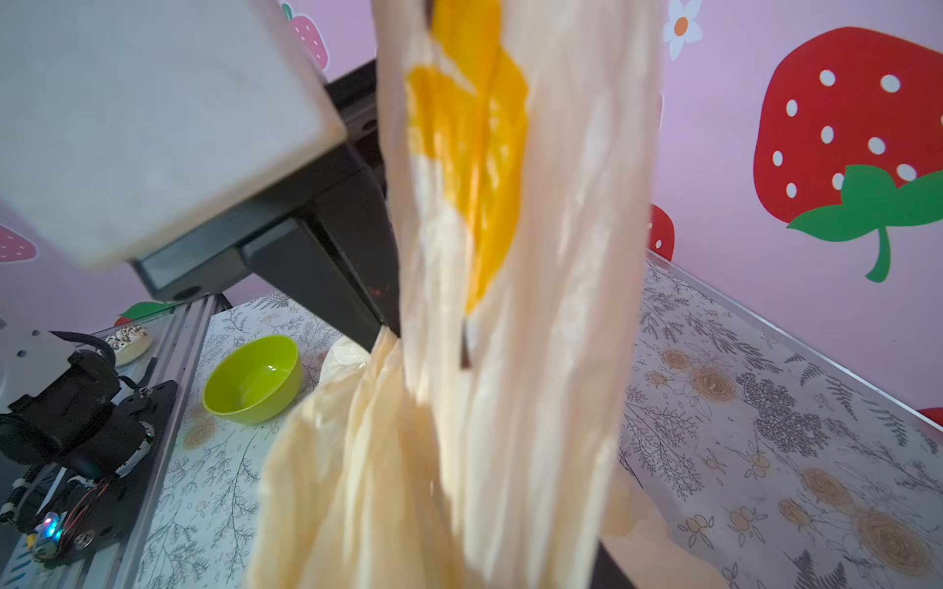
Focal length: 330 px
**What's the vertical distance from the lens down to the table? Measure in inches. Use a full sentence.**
The lens's height over the table is 13.5 inches.

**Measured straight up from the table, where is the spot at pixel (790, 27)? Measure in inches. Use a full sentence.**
Measured up from the table, the spot at pixel (790, 27) is at 10.9 inches.

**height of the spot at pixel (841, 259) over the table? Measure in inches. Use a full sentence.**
Relative to the table, the height of the spot at pixel (841, 259) is 3.5 inches.

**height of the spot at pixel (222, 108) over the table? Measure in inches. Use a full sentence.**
Relative to the table, the height of the spot at pixel (222, 108) is 13.3 inches.

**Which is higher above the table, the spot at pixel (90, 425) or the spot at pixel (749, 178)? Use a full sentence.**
Of the spot at pixel (90, 425) and the spot at pixel (749, 178), the spot at pixel (749, 178) is higher.

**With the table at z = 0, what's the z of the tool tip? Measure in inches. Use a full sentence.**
To bring its tips level with the table, the hand must descend 9.7 inches.

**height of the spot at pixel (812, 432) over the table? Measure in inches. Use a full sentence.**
The spot at pixel (812, 432) is 0.0 inches above the table.

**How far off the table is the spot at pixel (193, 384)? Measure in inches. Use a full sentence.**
Relative to the table, the height of the spot at pixel (193, 384) is 0.0 inches.

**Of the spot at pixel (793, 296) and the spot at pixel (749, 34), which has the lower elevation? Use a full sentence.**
The one that's lower is the spot at pixel (793, 296).

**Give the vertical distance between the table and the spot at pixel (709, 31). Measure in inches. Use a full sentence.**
Measured up from the table, the spot at pixel (709, 31) is at 10.8 inches.

